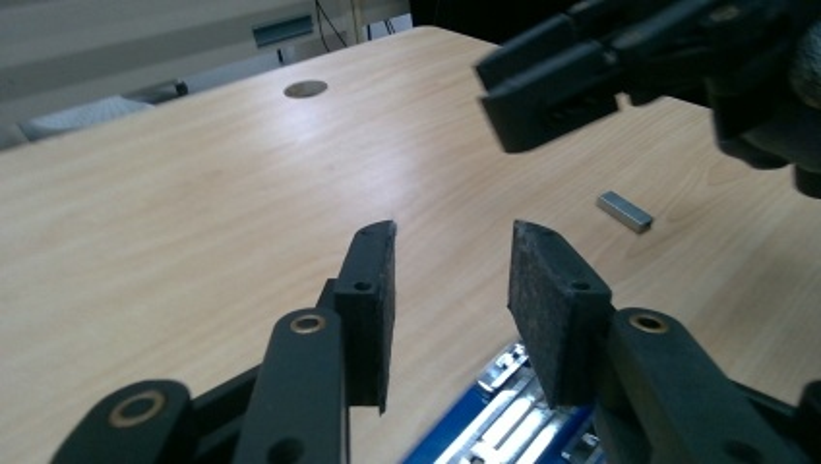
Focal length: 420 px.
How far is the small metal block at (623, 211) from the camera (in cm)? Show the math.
True size ~ 3.7 cm
Edge pixels: (599, 195), (648, 227)
Size in pixels = sqrt((648 - 599)**2 + (227 - 195)**2) = 59 px
Depth = focal length * true size / size in pixels = 420 * 3.7 / 59 = 26.3 cm
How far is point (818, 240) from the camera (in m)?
0.253
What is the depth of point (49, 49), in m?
1.017
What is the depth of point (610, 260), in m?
0.253
